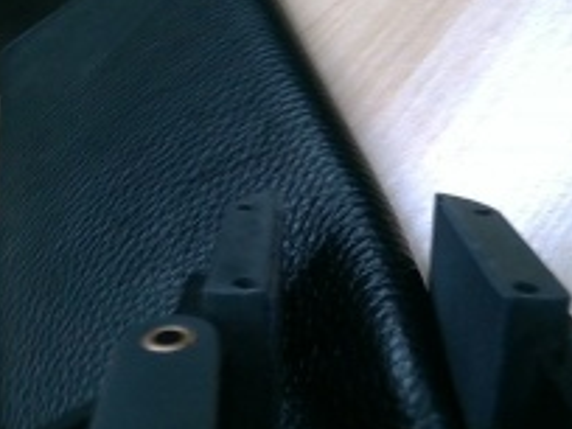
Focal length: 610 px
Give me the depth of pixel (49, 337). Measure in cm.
Estimated at 12.5 cm.

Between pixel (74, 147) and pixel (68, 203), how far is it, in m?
Just about 0.020 m.

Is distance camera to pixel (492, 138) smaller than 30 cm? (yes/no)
Yes

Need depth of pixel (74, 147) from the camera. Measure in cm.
Approximately 16.5 cm.

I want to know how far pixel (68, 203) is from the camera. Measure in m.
I'd say 0.152 m.

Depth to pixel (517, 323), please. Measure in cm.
That's 6.8 cm.

